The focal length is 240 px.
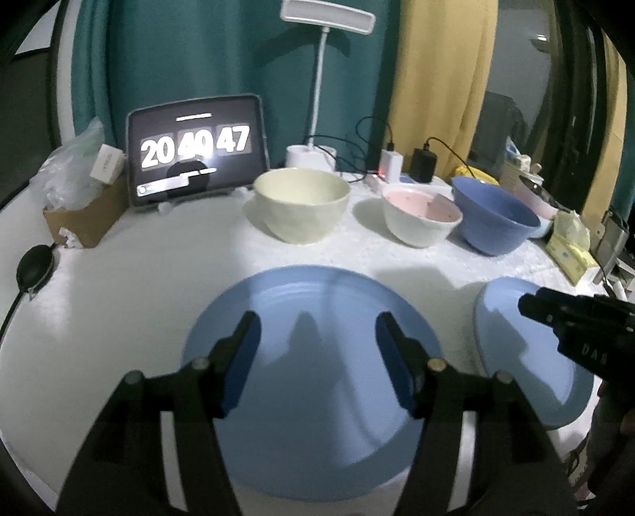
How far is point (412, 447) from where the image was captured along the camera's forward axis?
0.115 meters

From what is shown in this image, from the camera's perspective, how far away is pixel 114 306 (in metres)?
0.186

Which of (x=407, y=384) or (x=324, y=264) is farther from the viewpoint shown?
(x=324, y=264)

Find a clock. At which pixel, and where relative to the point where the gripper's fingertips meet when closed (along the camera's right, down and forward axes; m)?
(195, 151), offset (-0.199, -0.207, 0.209)

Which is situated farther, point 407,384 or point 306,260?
point 306,260

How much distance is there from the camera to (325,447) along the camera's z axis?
124 mm

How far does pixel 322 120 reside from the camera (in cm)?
41.5

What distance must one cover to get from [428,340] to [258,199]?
224 millimetres

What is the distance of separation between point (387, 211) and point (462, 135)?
0.350 meters

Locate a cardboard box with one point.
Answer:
[83,214]

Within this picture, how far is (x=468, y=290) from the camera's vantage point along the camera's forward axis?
25.5 centimetres

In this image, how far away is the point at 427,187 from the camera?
451mm

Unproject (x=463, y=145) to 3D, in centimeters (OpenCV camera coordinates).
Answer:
(34.5, -25.9, 45.0)

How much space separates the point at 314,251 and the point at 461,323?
7.40 inches

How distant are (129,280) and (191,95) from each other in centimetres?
36.4

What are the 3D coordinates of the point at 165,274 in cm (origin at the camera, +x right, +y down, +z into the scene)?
(-16.7, 2.0, 23.3)

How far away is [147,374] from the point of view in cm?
14.4

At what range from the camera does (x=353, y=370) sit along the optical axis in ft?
0.567

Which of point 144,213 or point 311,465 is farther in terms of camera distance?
point 144,213
